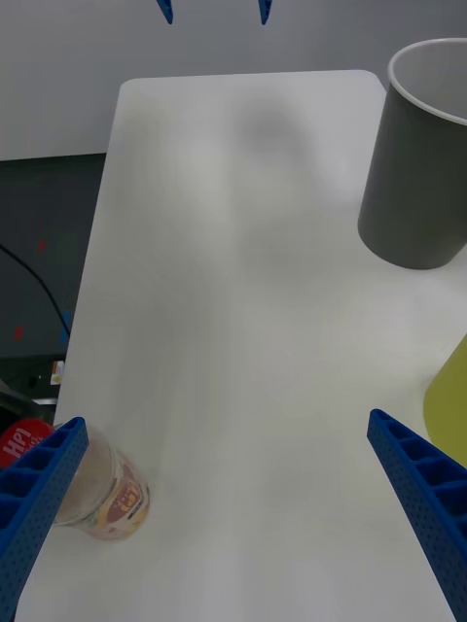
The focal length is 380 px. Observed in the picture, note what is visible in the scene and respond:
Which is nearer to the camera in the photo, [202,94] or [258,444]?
[258,444]

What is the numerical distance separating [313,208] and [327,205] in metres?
0.024

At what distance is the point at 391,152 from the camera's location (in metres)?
0.458

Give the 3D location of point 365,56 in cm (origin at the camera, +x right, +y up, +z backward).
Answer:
(60.9, 115.8, -169.8)

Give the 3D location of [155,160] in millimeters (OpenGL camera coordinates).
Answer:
(-138, 285, -708)

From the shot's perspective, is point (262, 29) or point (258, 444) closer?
point (258, 444)

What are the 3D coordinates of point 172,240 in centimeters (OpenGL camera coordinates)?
(-8.8, 11.4, -59.2)

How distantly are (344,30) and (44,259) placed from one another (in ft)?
5.197

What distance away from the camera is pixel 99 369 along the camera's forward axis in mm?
465

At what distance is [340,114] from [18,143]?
65.79 inches

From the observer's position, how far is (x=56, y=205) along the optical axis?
1743 mm

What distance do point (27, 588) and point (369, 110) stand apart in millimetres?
958

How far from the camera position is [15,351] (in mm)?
1338

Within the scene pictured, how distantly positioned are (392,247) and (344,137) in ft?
1.077

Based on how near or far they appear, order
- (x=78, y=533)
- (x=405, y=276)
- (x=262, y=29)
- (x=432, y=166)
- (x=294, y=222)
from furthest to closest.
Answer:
(x=262, y=29), (x=294, y=222), (x=405, y=276), (x=432, y=166), (x=78, y=533)

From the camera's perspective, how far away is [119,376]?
1.515ft

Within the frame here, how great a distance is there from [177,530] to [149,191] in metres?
0.517

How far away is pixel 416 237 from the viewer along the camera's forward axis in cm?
51.0

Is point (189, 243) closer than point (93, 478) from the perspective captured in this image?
No

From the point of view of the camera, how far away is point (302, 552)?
36.1cm

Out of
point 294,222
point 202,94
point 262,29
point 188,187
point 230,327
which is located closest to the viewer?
point 230,327

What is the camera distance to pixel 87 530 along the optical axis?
0.292 m

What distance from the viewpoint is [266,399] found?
0.449m
